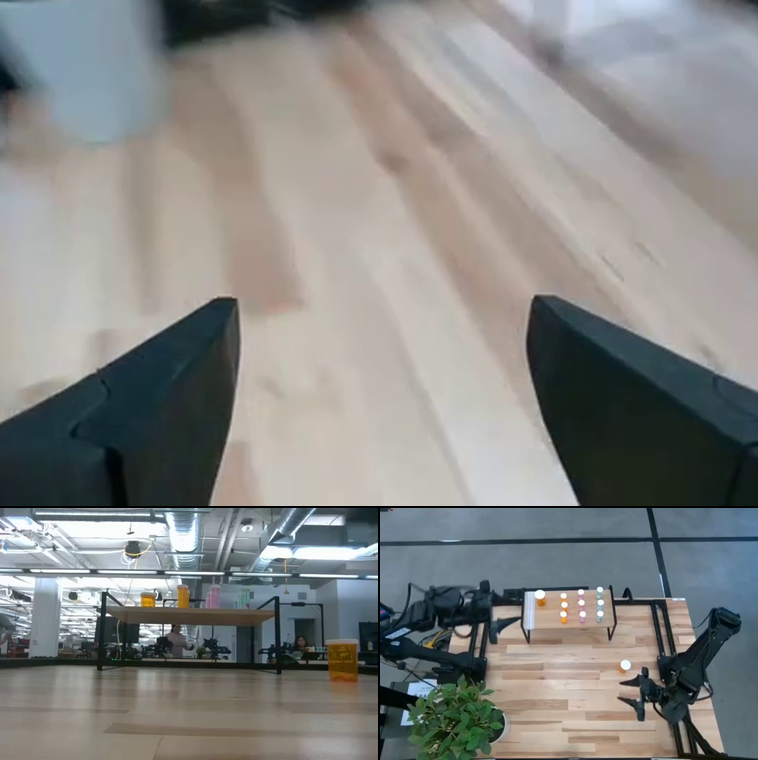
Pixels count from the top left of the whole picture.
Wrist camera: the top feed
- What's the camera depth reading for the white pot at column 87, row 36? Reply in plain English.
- About 477 millimeters from the camera.
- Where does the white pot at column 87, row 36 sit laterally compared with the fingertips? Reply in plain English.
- Just about 201 millimeters to the left.
